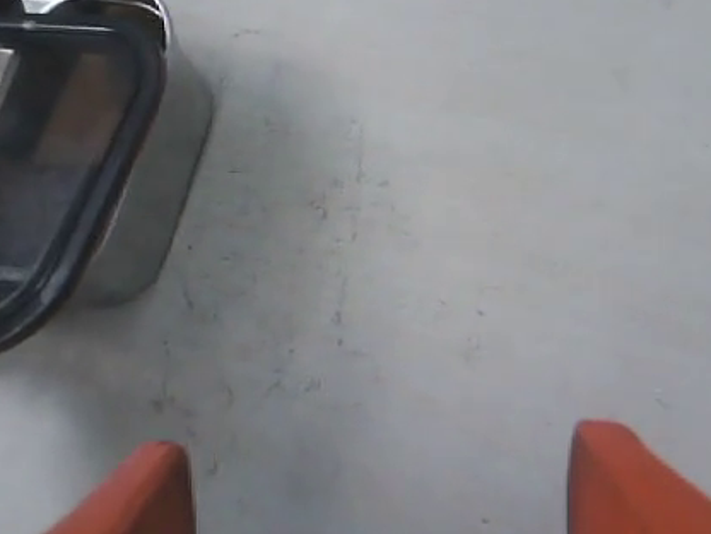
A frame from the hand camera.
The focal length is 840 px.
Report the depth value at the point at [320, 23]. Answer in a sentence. The estimated depth of the point at [320, 23] from the camera is 411 mm.
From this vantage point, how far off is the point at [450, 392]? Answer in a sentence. Judging by eye, the point at [450, 392] is 341 mm from the camera.
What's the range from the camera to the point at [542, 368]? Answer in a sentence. The z-distance from the camera to the point at [542, 368] is 334 mm.
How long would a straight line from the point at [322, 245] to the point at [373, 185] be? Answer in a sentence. The point at [322, 245] and the point at [373, 185] sit about 35 mm from each other.
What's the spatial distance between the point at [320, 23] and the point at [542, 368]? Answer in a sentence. The straight-line distance between the point at [320, 23] and the point at [542, 368] is 199 mm.
